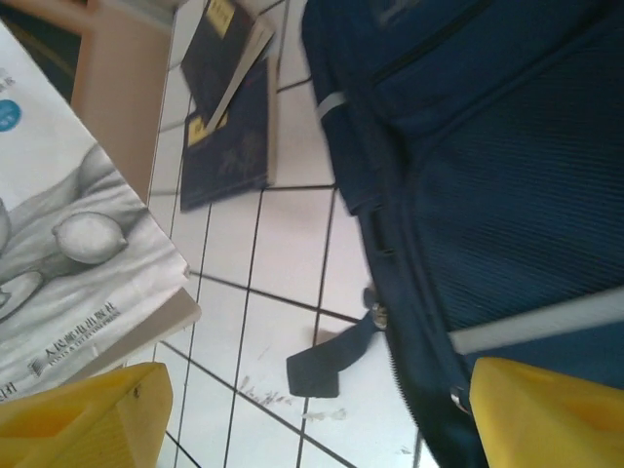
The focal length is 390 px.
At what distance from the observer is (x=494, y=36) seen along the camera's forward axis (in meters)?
0.181

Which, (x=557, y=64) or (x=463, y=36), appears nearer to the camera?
(x=557, y=64)

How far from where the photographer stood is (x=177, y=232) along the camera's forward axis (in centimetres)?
51.1

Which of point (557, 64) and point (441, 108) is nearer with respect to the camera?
point (557, 64)

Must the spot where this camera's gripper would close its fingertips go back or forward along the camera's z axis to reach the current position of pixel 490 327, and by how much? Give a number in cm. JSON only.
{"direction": "forward", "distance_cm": 7.0}

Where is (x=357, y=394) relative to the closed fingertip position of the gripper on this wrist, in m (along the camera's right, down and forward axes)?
(0.030, 0.076, 0.179)

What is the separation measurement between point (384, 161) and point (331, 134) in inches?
2.29

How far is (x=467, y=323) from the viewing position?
0.561 feet

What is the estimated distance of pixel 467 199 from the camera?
17.7cm

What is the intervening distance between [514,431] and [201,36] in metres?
0.564

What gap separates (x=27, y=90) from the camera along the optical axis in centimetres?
19.8

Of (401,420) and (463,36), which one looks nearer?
(463,36)

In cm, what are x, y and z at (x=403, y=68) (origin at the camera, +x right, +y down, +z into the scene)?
(5.2, -9.6, 21.7)

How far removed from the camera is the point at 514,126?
16.7 cm

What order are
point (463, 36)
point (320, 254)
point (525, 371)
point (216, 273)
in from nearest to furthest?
point (525, 371)
point (463, 36)
point (320, 254)
point (216, 273)

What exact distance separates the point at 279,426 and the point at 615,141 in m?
0.304

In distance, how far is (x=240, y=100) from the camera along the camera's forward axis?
1.359 feet

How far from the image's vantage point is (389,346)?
220mm

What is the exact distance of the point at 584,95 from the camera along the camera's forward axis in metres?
0.150

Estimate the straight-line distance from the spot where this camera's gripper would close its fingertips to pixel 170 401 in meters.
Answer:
0.038

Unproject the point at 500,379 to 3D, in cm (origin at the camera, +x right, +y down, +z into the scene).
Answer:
(3.9, 2.9, 7.9)

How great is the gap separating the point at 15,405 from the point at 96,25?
0.719 meters

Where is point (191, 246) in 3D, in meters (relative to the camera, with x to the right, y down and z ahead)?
(-0.149, 0.010, 0.478)

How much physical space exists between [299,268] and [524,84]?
215 millimetres

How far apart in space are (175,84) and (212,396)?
44.5 cm

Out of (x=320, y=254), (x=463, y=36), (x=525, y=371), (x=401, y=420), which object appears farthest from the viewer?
(x=320, y=254)

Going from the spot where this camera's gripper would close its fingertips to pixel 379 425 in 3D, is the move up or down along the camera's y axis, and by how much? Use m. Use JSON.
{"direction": "down", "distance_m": 0.091}
